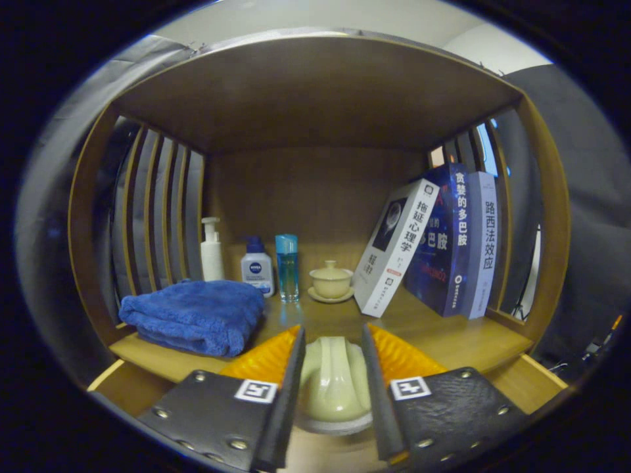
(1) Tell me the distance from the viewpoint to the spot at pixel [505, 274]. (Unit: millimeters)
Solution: roughly 208 millimeters
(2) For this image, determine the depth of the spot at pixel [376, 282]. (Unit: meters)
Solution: roughly 0.291 meters
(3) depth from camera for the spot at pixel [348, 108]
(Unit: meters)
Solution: roughly 0.272 meters
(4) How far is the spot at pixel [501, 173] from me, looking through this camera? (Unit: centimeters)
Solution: roughly 20.5 centimeters
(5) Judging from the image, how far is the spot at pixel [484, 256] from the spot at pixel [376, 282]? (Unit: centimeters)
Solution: roughly 16.4 centimeters
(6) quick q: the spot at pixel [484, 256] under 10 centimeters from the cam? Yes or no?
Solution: no
